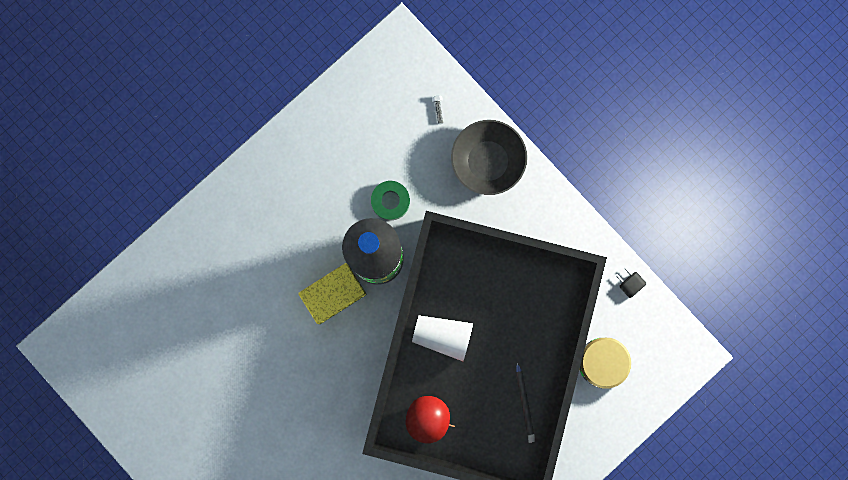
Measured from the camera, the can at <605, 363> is 1.98 metres away.
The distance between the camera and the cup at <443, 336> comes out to 1.95 metres.
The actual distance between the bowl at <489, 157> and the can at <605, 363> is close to 0.40 metres.
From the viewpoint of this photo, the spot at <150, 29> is 2.92 metres away.
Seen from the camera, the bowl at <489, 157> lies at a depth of 2.04 metres.
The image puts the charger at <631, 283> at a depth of 2.00 metres.
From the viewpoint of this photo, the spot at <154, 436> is 2.00 metres away.
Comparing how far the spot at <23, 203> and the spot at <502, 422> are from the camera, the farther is the spot at <23, 203>.
